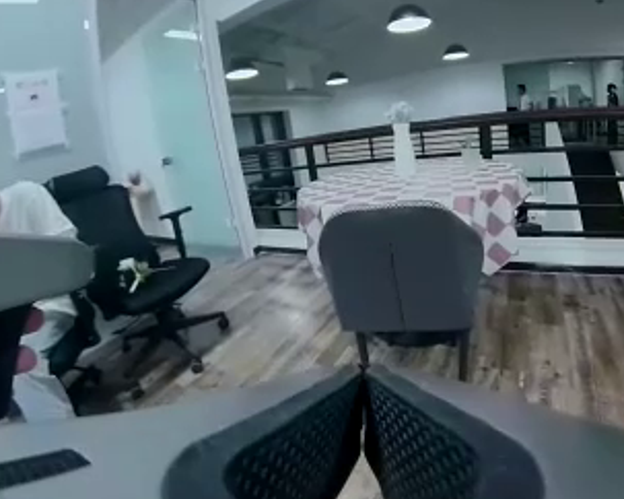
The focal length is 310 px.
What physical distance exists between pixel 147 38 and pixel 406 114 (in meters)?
2.798

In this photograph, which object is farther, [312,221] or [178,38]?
[178,38]

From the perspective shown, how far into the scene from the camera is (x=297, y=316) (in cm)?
186.0

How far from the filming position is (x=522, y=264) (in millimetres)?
1704

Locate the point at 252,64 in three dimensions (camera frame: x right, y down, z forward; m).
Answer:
(-1.032, -2.871, 4.442)

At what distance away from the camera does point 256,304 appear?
2096 mm

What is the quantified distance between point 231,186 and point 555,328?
2.553 metres

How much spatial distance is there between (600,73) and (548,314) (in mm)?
6226

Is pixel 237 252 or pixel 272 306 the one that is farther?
pixel 237 252

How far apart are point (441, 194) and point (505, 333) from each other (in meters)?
0.827

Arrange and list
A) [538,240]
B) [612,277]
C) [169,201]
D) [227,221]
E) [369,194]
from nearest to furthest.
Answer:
[369,194] < [612,277] < [538,240] < [227,221] < [169,201]

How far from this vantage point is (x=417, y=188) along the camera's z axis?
1.060 metres

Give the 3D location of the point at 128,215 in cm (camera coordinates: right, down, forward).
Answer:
(-110.2, -18.1, 177.7)

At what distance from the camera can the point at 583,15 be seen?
3.279 meters

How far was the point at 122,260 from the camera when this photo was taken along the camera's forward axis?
5.309 feet

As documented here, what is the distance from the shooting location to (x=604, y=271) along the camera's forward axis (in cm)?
138.2

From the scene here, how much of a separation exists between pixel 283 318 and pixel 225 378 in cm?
51.5

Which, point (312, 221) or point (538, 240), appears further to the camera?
point (538, 240)

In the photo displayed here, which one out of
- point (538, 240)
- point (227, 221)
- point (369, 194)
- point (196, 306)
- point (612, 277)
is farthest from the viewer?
point (227, 221)

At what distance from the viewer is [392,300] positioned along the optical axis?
0.797 m

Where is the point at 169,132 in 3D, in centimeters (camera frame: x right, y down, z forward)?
(-142.9, -110.4, 287.3)

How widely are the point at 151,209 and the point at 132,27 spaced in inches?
82.22

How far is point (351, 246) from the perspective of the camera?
737 mm
